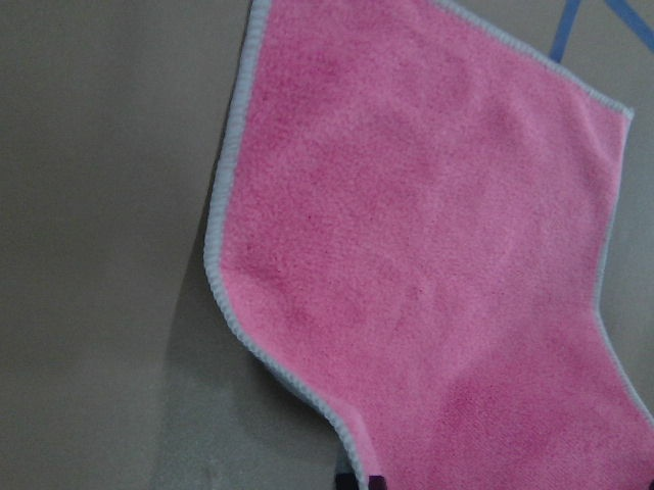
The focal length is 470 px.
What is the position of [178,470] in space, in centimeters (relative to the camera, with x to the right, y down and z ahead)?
(-6.1, 9.2, 19.5)

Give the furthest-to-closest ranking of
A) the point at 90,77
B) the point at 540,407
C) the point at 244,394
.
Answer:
the point at 540,407, the point at 244,394, the point at 90,77

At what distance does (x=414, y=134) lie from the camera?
0.22 m

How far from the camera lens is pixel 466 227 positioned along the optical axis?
0.823 ft

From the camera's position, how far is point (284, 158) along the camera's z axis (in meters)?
0.19

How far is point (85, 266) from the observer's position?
0.17 metres

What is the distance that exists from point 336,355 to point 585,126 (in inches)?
8.24

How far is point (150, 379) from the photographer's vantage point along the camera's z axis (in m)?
0.18

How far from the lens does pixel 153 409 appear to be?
7.38 inches

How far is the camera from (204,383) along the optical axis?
0.20 m

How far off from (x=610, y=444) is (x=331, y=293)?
0.20 meters

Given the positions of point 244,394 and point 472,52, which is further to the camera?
point 472,52

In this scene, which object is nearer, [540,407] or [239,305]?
[239,305]

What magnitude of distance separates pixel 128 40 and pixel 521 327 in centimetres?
25.5

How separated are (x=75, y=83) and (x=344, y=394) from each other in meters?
0.16

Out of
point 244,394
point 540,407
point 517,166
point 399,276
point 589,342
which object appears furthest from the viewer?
point 589,342

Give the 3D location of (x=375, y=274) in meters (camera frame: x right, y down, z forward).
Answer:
(0.023, 0.013, 0.224)

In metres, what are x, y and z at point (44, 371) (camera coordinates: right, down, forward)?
(-0.100, 0.044, 0.167)

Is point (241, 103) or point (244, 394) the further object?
point (244, 394)

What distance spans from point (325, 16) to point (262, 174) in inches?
2.79

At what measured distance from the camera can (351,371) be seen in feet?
0.72

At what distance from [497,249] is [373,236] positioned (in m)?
0.09

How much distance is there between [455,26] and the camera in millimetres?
231
